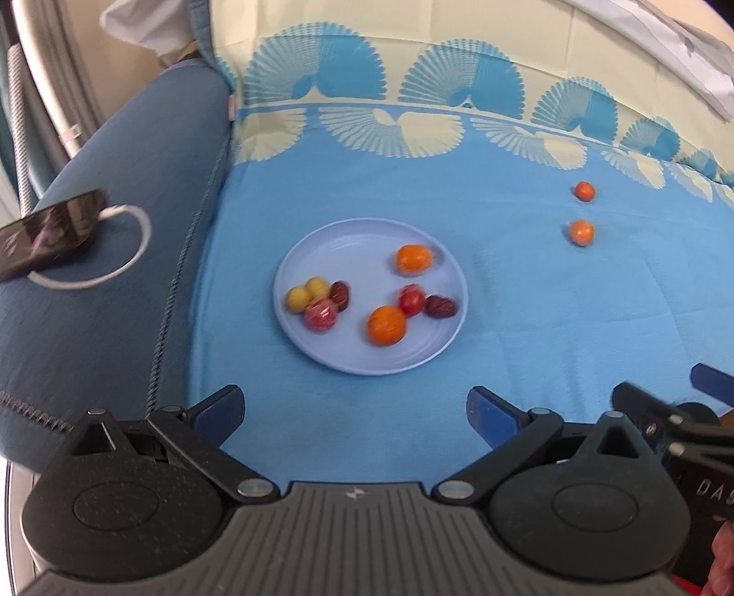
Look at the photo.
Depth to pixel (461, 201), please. I'd estimate 0.467 meters.
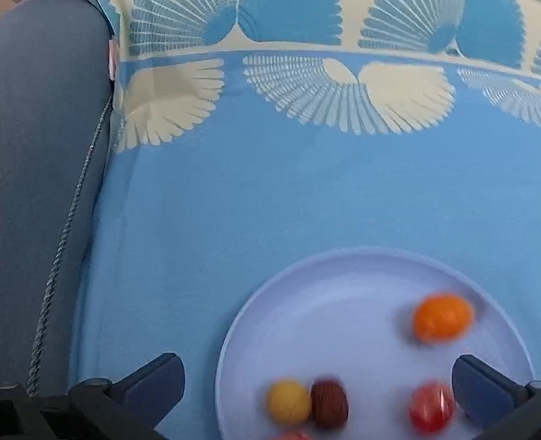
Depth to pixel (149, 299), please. I'd estimate 0.282 meters.
